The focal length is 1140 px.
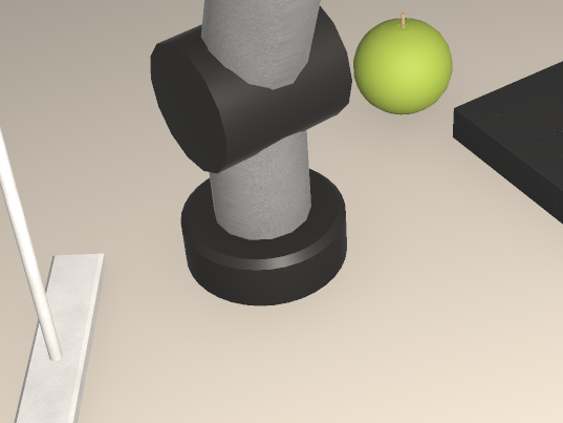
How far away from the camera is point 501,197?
688 mm

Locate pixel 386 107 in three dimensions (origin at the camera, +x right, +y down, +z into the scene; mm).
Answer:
(67, -67, 738)

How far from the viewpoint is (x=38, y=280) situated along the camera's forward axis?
557 mm

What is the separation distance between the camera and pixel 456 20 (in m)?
0.84

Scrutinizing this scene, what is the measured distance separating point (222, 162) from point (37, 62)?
324 millimetres

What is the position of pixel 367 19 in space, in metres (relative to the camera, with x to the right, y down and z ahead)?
(0.064, -0.142, 0.851)

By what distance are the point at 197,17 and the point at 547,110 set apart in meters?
0.29

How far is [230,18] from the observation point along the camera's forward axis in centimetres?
51.7

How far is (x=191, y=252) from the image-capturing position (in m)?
0.63

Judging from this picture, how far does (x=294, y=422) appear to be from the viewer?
22.40 inches

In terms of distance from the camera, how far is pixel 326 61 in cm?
56.5

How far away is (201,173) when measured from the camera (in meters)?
0.72

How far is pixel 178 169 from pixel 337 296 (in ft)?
0.51

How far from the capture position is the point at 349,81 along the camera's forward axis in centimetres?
57.7

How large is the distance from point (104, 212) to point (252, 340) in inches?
5.72

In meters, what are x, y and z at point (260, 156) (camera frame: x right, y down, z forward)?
(-0.011, -0.028, 0.583)

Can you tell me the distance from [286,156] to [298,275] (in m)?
0.07
